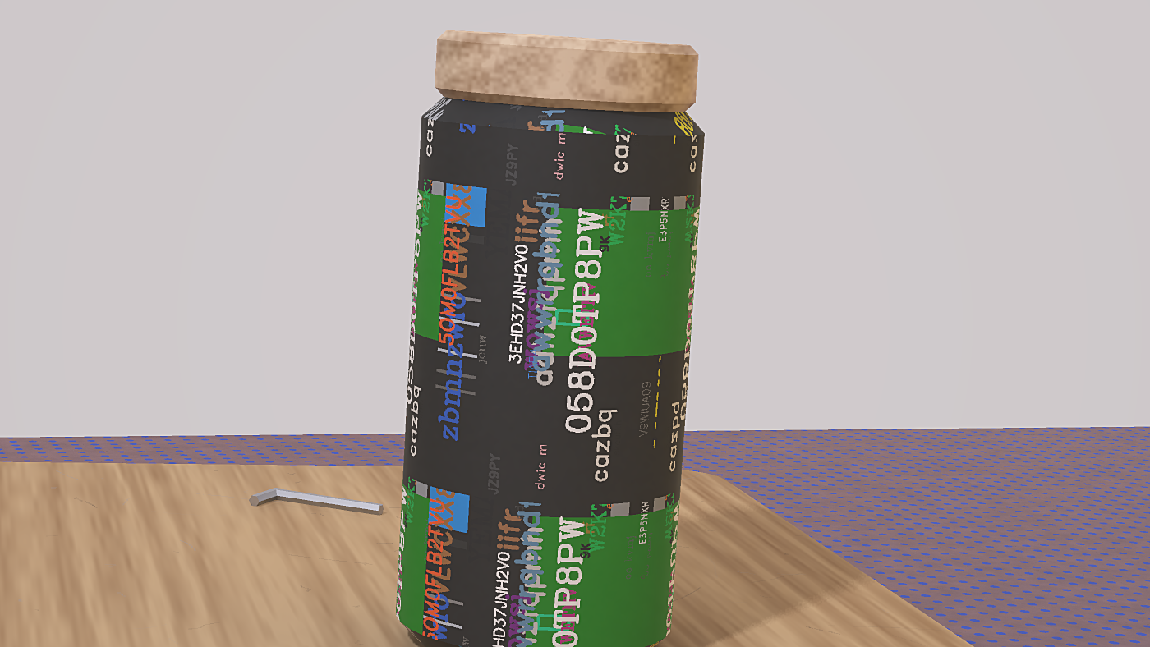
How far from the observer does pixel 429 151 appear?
53.0 centimetres

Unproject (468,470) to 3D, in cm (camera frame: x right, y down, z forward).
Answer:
(-2.4, 3.3, 52.5)

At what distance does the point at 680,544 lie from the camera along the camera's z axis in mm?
673

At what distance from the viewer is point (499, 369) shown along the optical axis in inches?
20.43

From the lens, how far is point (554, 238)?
513 millimetres

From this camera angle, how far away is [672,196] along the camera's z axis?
20.63 inches

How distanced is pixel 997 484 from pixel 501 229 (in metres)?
4.624

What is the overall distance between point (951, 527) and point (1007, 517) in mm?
183

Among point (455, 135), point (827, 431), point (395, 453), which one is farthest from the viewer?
point (827, 431)

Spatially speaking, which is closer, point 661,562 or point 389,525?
point 661,562

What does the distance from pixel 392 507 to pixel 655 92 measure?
0.723 feet

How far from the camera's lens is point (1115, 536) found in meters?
4.575

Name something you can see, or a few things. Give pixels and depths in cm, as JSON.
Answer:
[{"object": "hex key", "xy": [315, 501], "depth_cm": 69.3}]

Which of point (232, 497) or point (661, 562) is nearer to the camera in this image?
point (661, 562)

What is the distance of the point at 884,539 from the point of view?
173.91 inches

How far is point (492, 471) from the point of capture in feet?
1.713

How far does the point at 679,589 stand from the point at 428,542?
0.108m

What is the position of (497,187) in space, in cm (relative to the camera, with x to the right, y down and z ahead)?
(-1.7, -3.0, 51.5)
